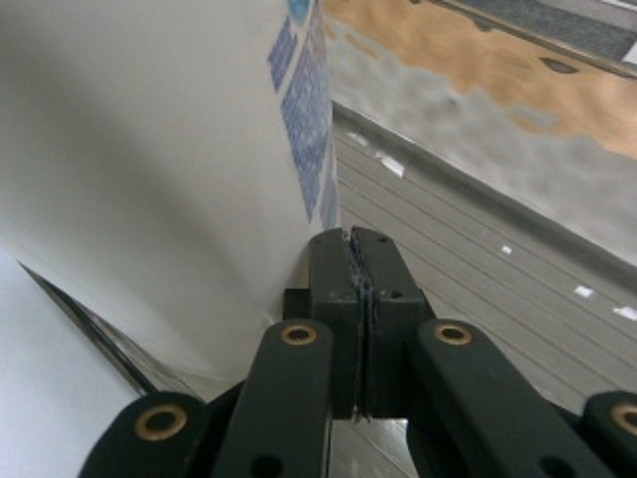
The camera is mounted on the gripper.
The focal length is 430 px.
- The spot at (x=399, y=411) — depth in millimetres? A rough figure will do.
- 81 millimetres from the camera.
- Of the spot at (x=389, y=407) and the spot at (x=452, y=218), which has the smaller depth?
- The spot at (x=389, y=407), it seems.
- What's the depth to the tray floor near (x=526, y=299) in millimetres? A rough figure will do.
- I'd estimate 173 millimetres.
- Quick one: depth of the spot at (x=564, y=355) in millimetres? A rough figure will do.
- Maybe 162 millimetres.
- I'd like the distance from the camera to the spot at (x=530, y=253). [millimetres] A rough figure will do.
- Roughly 182 millimetres.
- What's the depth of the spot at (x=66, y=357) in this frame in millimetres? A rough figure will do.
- Somewhere near 175 millimetres.
